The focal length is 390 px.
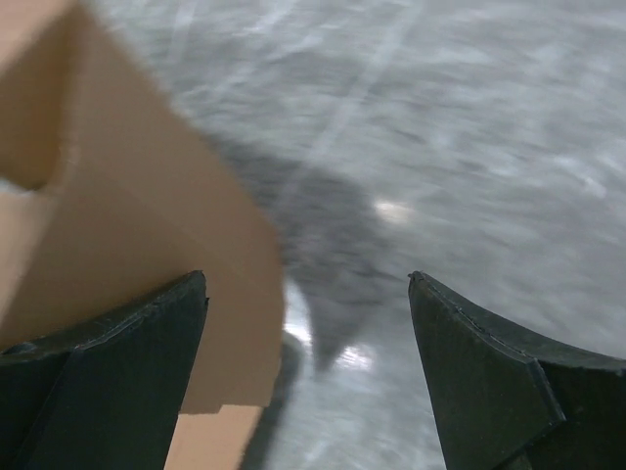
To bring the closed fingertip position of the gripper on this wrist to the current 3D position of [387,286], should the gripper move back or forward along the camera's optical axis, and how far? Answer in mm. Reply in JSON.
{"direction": "forward", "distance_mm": 95}

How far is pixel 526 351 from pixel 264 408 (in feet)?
0.77

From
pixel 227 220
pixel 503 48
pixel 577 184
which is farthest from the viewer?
pixel 503 48

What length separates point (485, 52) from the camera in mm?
236

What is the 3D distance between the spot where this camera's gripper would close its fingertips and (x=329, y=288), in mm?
113

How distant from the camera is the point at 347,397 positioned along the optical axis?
247mm

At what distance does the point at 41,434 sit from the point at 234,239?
0.422ft

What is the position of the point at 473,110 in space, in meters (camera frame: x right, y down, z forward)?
(0.094, -0.075, 0.235)

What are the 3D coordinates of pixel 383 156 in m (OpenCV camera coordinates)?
(0.042, -0.051, 0.255)

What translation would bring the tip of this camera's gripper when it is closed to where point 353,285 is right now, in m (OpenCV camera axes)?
(0.027, 0.016, 0.105)

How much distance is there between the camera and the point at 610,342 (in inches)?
7.68

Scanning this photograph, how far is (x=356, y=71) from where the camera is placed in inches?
10.63

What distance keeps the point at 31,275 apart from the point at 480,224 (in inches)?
8.39

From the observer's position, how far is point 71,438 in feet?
0.23

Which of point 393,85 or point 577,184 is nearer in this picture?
point 577,184

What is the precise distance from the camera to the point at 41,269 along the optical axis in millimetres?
94

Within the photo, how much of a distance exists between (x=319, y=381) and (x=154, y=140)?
186mm

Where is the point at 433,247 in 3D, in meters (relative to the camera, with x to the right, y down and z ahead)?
(0.069, 0.009, 0.236)

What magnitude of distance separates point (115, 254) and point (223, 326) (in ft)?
0.24

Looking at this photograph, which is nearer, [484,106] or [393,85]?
[484,106]

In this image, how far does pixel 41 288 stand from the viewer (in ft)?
0.31

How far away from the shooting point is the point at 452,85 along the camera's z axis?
0.794ft

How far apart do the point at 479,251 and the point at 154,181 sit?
7.06 inches

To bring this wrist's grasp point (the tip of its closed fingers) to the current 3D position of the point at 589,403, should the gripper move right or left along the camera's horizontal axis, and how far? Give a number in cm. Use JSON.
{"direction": "right", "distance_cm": 4.1}

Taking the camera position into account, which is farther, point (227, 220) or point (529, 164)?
point (529, 164)

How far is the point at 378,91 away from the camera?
262 mm

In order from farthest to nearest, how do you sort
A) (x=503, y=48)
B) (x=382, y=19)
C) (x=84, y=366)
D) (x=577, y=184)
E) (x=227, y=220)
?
(x=382, y=19), (x=503, y=48), (x=577, y=184), (x=227, y=220), (x=84, y=366)
